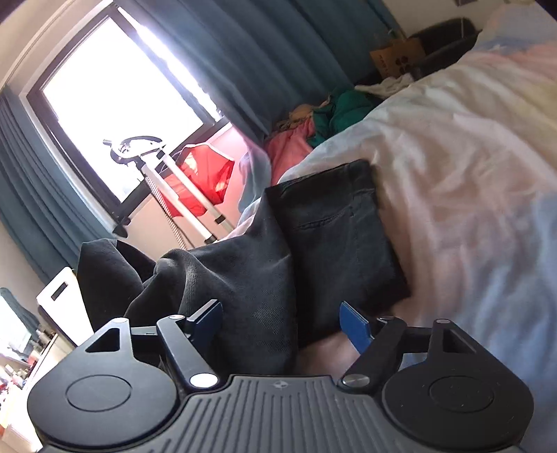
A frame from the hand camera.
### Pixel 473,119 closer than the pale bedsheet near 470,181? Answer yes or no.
No

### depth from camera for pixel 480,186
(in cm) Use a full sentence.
The distance from the camera to pixel 480,186 is 15.6cm.

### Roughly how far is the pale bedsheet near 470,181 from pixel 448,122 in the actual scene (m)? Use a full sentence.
The estimated distance from pixel 448,122 to the pale bedsheet near 470,181 is 0.134m.

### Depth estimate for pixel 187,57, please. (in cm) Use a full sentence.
The distance between the lens and pixel 187,57 is 119.8cm.

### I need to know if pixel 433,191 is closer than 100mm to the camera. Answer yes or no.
No

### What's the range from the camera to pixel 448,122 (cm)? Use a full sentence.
The distance from the camera to pixel 448,122 is 24.3cm.

